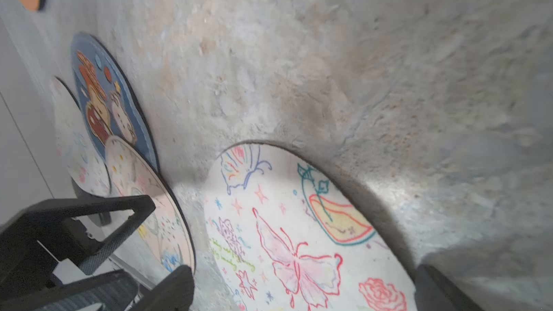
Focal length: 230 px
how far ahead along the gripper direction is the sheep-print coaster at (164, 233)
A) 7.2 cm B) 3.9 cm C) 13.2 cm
C
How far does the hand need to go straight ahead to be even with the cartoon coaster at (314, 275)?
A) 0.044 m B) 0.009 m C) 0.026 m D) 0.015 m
C
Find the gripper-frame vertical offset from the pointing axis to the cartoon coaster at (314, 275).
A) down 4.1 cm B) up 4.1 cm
A
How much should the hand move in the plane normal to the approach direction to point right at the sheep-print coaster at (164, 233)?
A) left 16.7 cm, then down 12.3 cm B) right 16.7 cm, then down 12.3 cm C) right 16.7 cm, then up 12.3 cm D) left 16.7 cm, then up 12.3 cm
A
